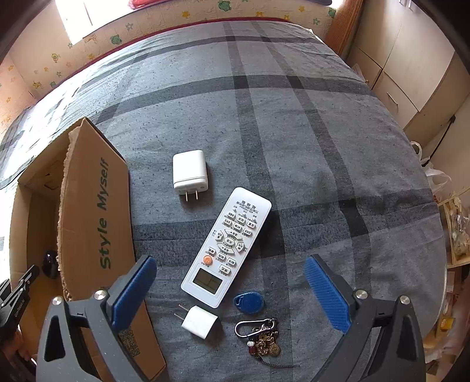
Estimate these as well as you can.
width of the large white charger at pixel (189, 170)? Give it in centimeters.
4.4 centimeters
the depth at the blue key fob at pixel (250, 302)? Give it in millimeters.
Approximately 173 millimeters.
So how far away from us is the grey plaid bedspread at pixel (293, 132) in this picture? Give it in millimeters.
It's roughly 250 millimeters from the lens.
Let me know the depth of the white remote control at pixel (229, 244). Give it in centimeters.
Roughly 18.6 centimeters from the viewpoint.
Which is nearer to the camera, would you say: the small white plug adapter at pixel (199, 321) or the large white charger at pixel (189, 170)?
The small white plug adapter sits closer.
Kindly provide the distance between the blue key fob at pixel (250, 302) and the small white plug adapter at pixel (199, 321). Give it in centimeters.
Looks like 5.7 centimeters.
